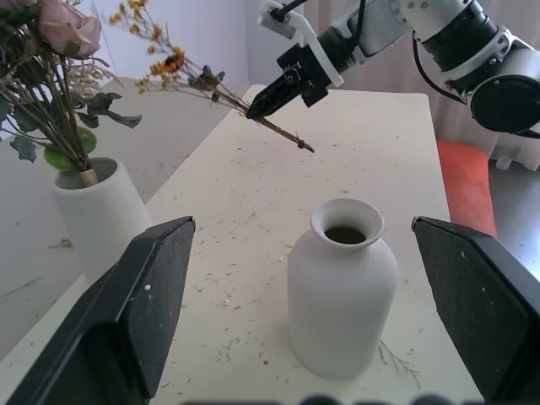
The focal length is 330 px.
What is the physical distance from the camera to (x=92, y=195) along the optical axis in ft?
0.815

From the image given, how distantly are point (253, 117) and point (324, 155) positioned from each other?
0.168 metres

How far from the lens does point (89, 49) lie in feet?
0.802

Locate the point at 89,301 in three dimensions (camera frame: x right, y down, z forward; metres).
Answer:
(-0.033, 0.018, 0.060)

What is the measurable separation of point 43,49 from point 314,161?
367 mm

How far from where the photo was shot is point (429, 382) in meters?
0.257

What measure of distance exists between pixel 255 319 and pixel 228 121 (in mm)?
425

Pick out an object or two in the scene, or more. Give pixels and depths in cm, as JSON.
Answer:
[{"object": "short vase", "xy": [342, 298], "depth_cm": 20.7}]

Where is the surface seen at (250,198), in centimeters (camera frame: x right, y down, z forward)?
(-2.8, -0.8, 45.0)

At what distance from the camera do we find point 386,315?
0.231 meters

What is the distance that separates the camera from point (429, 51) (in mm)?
329

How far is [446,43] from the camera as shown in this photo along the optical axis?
31.1 centimetres

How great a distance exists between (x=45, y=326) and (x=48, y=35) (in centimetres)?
25.9

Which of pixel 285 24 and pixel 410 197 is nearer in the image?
pixel 285 24

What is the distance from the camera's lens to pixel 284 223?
40.9 cm

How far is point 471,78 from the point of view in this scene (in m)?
0.320

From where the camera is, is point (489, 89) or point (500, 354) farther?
point (489, 89)

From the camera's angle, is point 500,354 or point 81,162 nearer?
point 500,354
